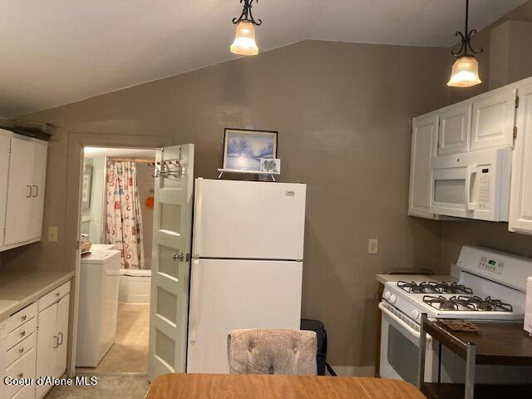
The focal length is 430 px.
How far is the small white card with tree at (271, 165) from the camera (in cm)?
315.8
